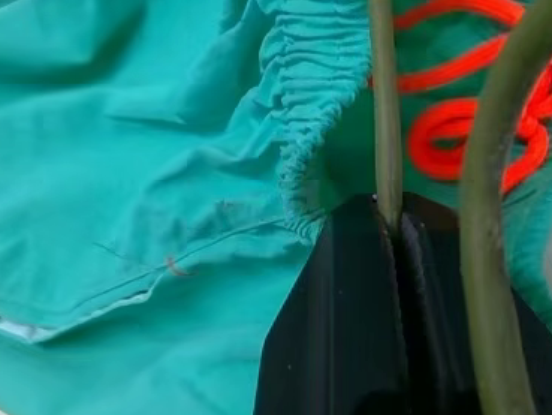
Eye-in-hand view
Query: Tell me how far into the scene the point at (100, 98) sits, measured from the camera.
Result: 19.3 centimetres.
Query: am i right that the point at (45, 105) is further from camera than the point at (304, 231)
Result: Yes.
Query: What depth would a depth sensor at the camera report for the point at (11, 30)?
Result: 20.7 centimetres.
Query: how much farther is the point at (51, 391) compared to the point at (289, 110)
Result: 8.1 centimetres.
